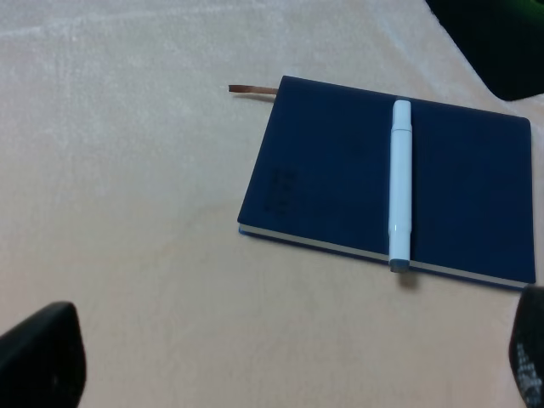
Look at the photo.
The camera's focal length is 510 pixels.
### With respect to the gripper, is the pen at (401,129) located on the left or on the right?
right

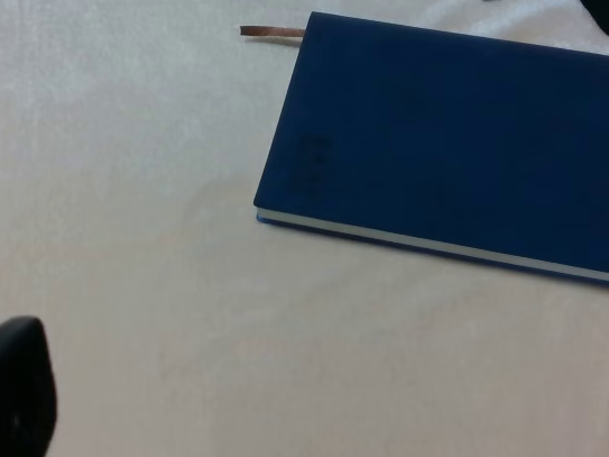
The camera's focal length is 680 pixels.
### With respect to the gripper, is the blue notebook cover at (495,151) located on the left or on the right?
right

